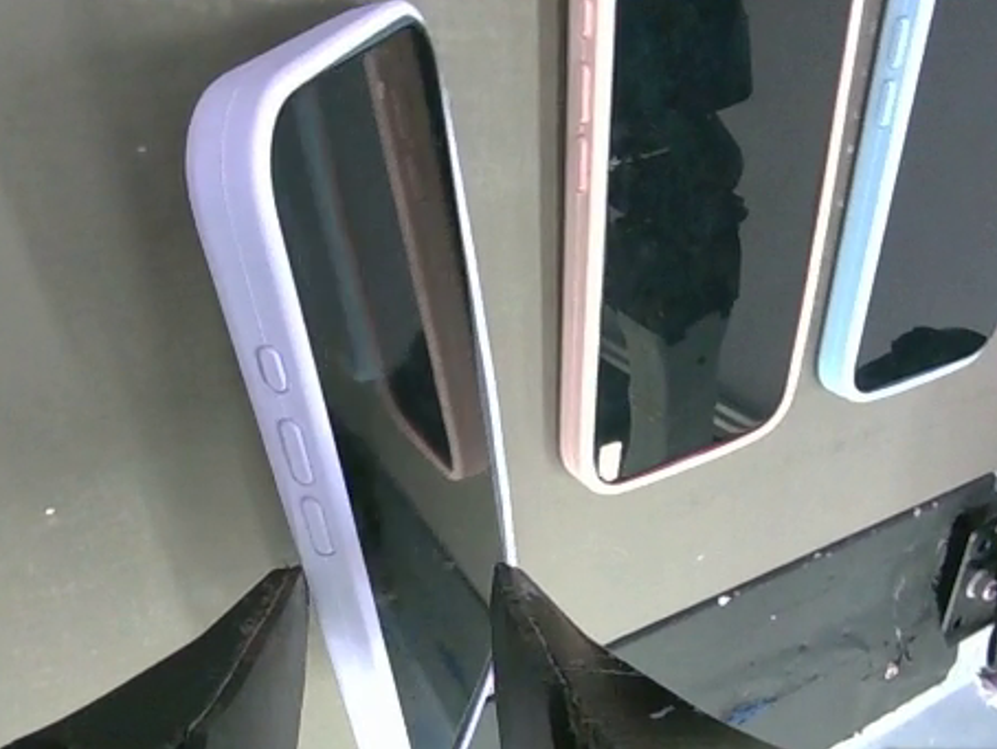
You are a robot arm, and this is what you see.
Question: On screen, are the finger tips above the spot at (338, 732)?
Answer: Yep.

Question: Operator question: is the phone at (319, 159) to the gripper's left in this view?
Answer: Yep.

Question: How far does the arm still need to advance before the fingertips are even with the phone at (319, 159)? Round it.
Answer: 0.04 m in the pointing direction.

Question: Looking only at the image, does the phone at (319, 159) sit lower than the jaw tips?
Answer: Nope.

